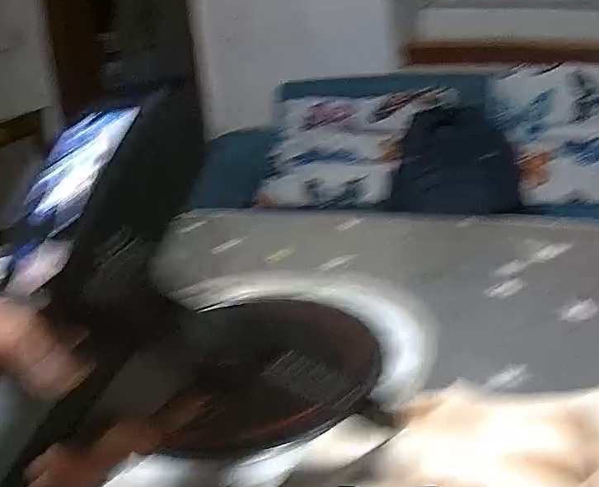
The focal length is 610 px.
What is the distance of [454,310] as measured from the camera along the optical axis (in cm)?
49.4

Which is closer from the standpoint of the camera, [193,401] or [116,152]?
[116,152]

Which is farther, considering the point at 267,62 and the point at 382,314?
the point at 267,62

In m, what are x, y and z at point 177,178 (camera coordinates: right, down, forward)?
(-0.043, -0.024, 0.215)

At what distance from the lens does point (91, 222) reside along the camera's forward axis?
7.58 inches

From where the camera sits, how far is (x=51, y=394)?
0.655 feet

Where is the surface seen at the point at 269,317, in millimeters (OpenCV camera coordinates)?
(-26, 64, 532)

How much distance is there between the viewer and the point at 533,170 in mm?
1753

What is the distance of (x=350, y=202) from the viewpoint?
1831mm

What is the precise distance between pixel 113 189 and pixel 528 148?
1.765 m

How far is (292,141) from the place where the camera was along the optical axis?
2.091 m

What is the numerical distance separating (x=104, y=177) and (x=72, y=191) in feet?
0.057

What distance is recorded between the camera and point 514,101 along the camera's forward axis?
5.923 ft

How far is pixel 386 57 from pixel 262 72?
19.45 inches

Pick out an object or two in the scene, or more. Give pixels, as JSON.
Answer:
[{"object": "garment", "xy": [555, 441]}]

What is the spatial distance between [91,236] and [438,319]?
0.349m

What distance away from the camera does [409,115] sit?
6.328 ft
